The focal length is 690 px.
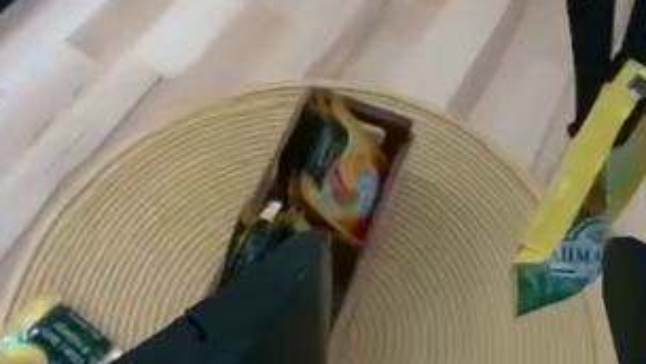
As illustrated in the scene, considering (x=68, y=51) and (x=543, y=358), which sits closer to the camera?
(x=543, y=358)

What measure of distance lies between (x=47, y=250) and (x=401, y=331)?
223 millimetres

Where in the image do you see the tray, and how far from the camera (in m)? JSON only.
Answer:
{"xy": [335, 189], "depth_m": 0.399}

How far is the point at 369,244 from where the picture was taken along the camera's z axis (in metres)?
0.406

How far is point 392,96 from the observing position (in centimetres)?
50.6

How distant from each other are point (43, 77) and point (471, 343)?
345mm

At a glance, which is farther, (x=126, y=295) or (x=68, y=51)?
(x=68, y=51)

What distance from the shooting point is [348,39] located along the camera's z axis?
0.531 metres

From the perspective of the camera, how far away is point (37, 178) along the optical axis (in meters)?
0.471

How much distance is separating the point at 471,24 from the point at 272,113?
18.0 centimetres

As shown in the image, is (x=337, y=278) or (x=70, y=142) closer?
(x=337, y=278)

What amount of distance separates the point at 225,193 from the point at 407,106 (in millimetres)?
145

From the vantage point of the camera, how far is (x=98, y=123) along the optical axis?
49.1 cm

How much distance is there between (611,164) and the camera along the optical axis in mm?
183

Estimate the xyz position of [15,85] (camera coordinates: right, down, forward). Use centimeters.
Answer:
(-20.9, -6.7, 50.1)

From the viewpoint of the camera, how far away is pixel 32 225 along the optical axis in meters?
0.457

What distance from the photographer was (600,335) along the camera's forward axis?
43.2 centimetres

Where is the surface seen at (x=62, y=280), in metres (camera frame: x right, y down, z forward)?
(-0.154, 0.059, 0.440)
